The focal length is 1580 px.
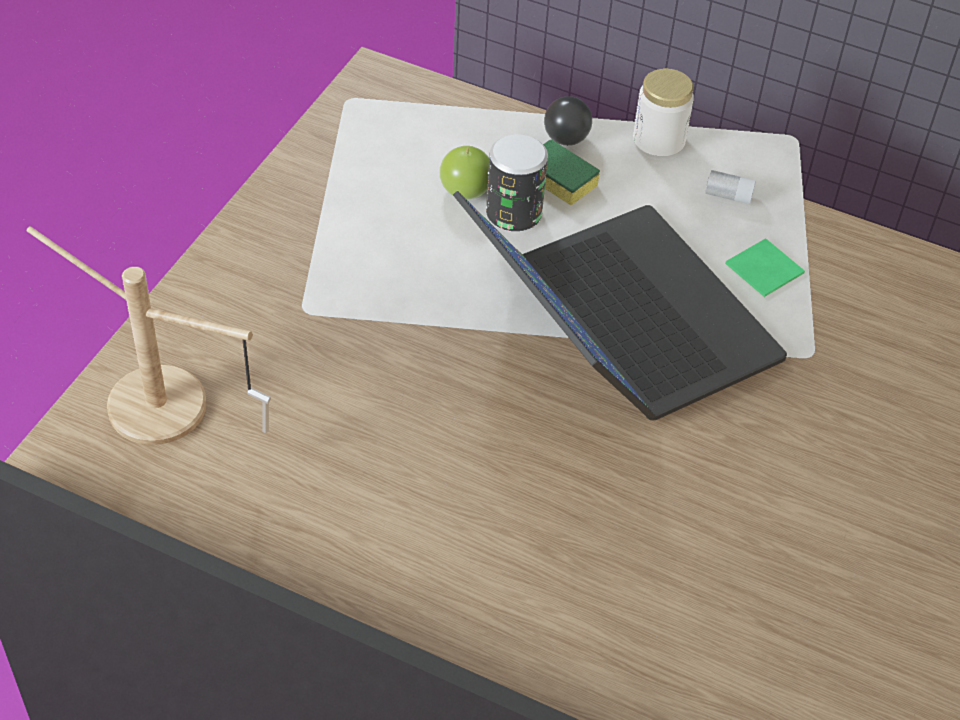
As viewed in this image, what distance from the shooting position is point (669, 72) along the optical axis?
2.12m

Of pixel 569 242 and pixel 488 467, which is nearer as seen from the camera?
pixel 488 467

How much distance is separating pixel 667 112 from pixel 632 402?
48.7 cm

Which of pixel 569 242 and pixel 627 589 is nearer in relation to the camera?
pixel 627 589

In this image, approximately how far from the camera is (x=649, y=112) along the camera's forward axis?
211.2 cm

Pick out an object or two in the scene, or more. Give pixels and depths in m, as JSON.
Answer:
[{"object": "sponge", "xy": [568, 174], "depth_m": 2.093}, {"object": "ball", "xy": [568, 120], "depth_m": 2.123}]

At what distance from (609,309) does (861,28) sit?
67.5cm

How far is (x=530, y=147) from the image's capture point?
6.574 feet

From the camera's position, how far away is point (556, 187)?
2093 mm

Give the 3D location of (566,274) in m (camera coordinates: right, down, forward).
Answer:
(0.109, -0.108, 1.996)

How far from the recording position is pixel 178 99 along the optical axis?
10.684ft

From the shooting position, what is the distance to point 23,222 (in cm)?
300.7

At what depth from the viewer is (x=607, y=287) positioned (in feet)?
6.51

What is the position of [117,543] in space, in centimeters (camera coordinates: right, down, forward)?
(-37.2, 18.8, 161.6)

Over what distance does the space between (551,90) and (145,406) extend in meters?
1.10

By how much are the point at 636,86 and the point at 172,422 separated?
109.9 centimetres

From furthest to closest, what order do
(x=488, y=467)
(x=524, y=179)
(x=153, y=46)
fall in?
(x=153, y=46)
(x=524, y=179)
(x=488, y=467)

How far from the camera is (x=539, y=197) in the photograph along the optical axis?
6.650 feet
